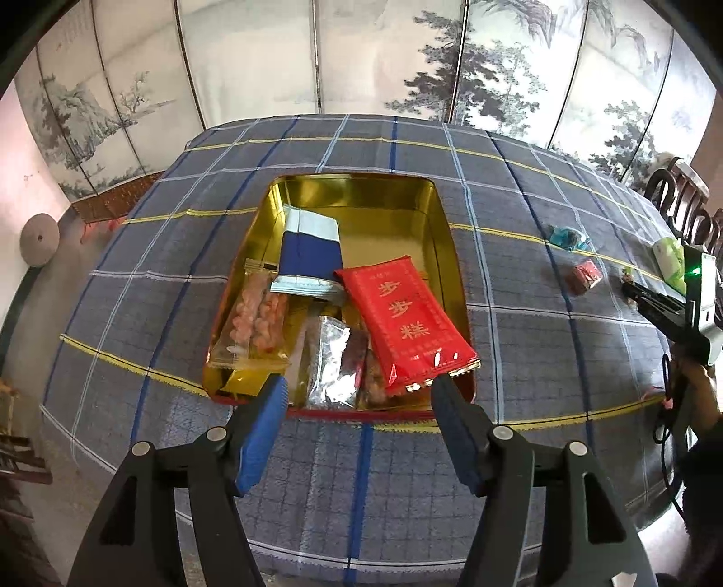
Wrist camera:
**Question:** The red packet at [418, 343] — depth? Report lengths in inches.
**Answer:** It's roughly 6.3in from the lens.

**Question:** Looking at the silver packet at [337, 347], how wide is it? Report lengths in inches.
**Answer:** Maybe 1.4in.

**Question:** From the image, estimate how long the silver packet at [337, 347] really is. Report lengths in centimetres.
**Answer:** Maybe 5.5cm.

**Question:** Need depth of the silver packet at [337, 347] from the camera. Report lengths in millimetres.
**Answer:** It's about 174mm away.

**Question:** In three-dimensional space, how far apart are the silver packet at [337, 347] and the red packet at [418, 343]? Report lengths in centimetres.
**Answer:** Roughly 5.0cm in a straight line.

